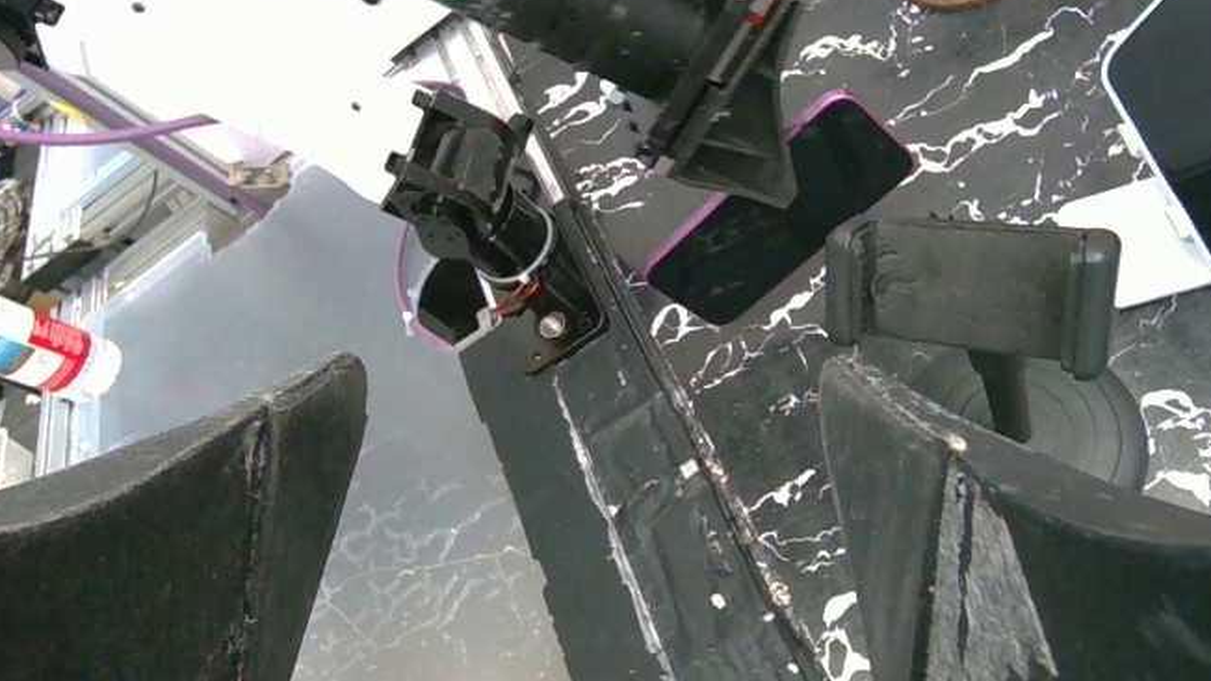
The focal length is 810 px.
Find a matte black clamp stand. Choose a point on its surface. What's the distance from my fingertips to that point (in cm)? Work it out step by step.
Where the fingertips would meet: at (588, 370), depth ≈ 14.9 cm
Matte black clamp stand: at (463, 193), depth ≈ 48.3 cm
Ahead = object depth - fingertip depth = 48.3 - 14.9 = 33.4 cm
Right of the fingertips ≈ -9.3 cm
Down from the fingertips ≈ -6.6 cm
Straight-line distance = √(ahead² + right² + down²) = √(33.4² + (-9.3)² + (-6.6)²) = 35.3 cm
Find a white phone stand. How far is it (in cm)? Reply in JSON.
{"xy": [1130, 210], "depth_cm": 42.0}
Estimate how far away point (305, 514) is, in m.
0.12
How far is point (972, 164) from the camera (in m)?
0.48
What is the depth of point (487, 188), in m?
0.49
